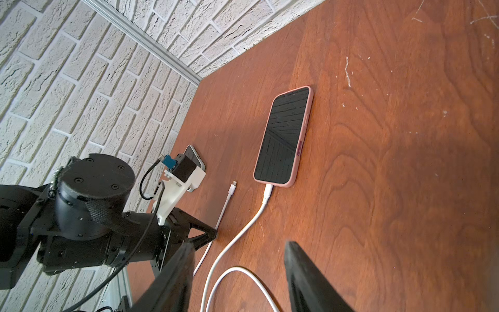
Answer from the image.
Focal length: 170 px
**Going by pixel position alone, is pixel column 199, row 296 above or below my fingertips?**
below

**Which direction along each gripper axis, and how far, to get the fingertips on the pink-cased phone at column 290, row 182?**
right: 6.4 centimetres, down: 4.9 centimetres and forward: 13.0 centimetres

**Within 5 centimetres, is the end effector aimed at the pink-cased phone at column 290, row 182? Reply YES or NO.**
NO

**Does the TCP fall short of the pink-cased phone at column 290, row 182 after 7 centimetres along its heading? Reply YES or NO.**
YES

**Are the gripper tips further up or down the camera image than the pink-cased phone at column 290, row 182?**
down

